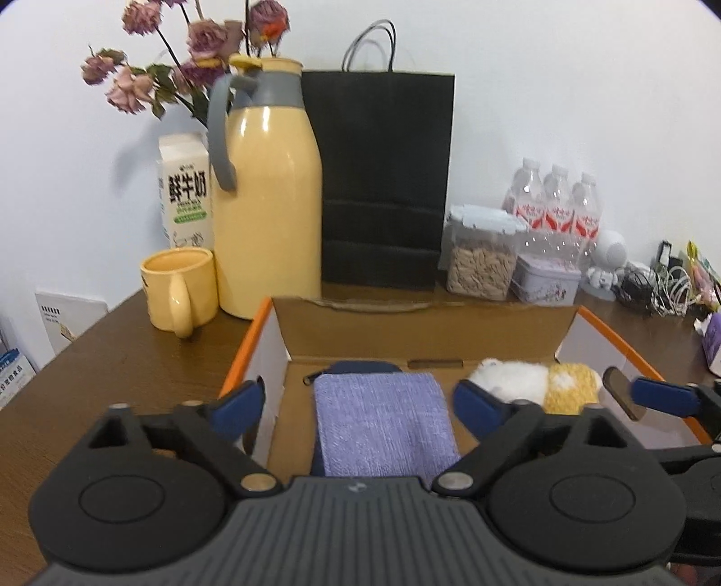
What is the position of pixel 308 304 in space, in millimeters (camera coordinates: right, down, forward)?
(-45, 2, 296)

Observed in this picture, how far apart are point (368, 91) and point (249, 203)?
24.2 centimetres

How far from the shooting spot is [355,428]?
20.6 cm

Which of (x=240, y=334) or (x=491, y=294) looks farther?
(x=491, y=294)

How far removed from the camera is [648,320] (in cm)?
45.5

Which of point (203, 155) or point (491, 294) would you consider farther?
point (491, 294)

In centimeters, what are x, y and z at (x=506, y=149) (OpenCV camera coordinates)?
(26.1, -26.7, 51.0)

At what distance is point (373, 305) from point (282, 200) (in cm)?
15.7

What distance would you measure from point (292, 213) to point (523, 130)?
438 mm

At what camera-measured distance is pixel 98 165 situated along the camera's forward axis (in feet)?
1.88

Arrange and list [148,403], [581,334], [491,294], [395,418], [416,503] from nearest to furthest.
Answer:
[416,503]
[395,418]
[148,403]
[581,334]
[491,294]

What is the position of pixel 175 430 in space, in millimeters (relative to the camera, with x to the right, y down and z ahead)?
(-51, 36, 79)

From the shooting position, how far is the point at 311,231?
0.40 meters

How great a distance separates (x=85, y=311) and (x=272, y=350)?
865 mm

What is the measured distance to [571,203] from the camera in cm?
50.7

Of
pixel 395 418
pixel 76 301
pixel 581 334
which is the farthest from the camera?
pixel 76 301

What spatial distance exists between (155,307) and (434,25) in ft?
2.01

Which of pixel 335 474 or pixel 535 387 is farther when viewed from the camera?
pixel 535 387

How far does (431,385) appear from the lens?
25.1 cm

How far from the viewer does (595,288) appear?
0.54 metres

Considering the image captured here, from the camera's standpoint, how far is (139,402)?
24.8 centimetres

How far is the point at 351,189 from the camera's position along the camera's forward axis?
0.47 meters

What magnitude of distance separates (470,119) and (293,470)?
568 mm
